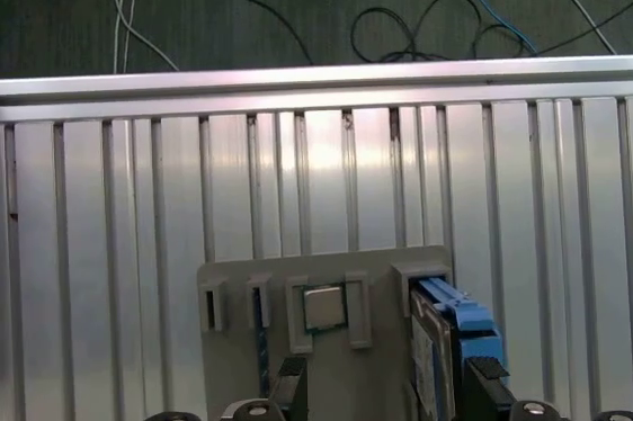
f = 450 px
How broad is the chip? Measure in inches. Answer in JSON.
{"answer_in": 1.3}
